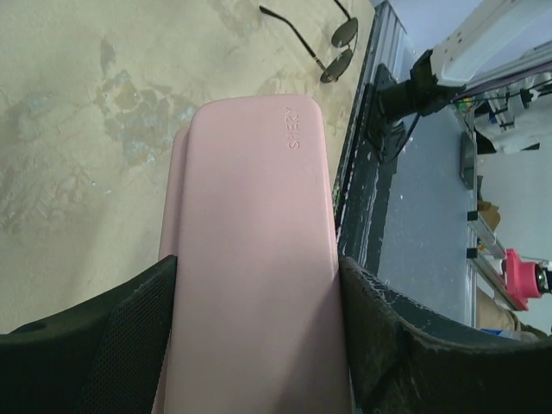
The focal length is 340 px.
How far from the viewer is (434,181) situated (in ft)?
2.571

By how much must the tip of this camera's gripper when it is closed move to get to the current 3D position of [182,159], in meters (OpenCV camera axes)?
(-0.044, -0.051, 0.030)

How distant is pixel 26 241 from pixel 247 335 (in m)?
0.201

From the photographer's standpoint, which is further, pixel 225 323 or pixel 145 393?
pixel 225 323

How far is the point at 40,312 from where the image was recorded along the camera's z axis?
0.775ft

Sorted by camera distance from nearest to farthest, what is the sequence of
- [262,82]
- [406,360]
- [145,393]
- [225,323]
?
[406,360] < [145,393] < [225,323] < [262,82]

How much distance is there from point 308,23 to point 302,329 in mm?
533

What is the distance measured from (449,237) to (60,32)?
32.01 inches

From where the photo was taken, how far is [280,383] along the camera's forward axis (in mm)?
124

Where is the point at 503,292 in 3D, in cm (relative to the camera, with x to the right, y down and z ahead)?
(66.6, 24.7, 99.2)

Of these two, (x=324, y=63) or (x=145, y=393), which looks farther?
(x=324, y=63)

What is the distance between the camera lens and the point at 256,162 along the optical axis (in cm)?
16.4

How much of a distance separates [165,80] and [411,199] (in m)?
0.531

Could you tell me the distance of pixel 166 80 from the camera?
0.338 m

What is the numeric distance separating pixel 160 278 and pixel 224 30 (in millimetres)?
374

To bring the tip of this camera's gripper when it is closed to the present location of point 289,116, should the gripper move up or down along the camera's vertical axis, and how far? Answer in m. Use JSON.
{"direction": "up", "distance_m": 0.073}

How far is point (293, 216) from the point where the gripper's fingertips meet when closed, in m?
0.027

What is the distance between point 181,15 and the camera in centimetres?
36.4

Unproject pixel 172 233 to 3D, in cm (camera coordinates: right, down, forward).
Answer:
(-5.2, 1.1, 16.0)

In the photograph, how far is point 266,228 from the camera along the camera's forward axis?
0.150 m

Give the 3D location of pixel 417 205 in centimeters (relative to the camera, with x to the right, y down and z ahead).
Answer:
(28.5, -0.9, 69.7)

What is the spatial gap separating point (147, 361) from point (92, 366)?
0.035 meters

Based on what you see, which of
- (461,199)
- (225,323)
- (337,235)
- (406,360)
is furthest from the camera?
(461,199)

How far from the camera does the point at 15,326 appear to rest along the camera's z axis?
0.226 meters

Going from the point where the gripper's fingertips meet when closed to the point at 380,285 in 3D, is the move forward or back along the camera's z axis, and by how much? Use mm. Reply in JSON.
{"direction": "back", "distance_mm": 39}

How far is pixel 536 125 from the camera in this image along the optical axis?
4.569 ft
